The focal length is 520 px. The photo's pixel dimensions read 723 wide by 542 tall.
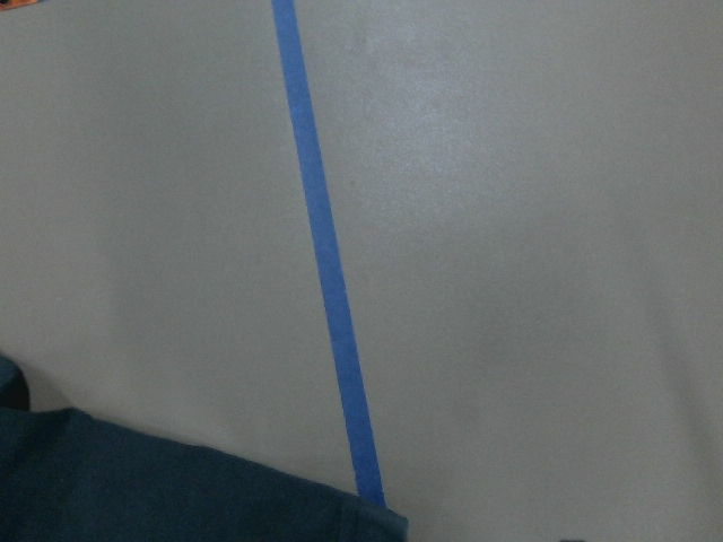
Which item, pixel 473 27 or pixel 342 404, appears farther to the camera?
pixel 473 27

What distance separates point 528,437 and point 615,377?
0.136 ft

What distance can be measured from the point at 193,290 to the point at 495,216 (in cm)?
13.2

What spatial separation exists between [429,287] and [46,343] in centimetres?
16.6

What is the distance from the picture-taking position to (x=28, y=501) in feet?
0.684

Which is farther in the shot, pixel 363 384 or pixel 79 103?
pixel 79 103

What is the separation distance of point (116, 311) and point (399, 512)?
144 mm

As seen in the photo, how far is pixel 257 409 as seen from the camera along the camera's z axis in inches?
8.41

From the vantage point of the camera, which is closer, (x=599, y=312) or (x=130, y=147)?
(x=599, y=312)

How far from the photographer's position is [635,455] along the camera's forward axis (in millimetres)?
199

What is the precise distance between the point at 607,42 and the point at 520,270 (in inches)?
4.31

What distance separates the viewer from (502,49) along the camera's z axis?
0.760 feet

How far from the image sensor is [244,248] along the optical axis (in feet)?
0.740

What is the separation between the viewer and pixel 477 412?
0.677 feet

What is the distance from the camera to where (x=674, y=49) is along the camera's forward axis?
225mm

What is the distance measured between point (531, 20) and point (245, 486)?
0.233 metres

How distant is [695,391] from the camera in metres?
0.201

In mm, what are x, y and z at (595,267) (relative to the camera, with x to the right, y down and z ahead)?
(95, -1, 212)

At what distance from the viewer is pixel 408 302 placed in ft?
0.708

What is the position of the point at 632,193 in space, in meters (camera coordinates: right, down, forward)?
(0.111, -0.031, 0.216)

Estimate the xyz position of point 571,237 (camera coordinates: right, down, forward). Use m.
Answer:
(0.086, -0.013, 0.215)
